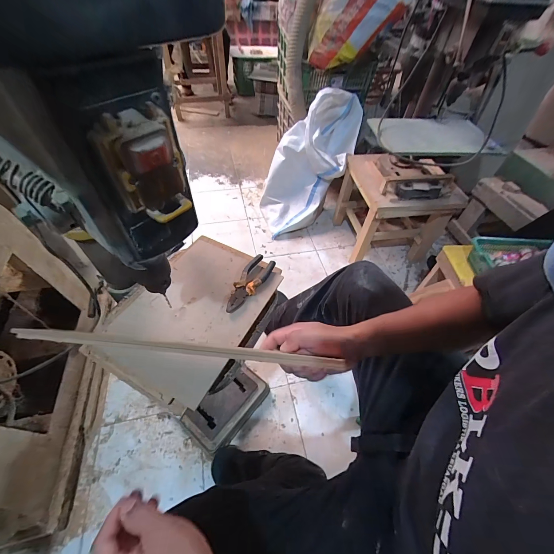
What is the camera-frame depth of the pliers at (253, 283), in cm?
50.0
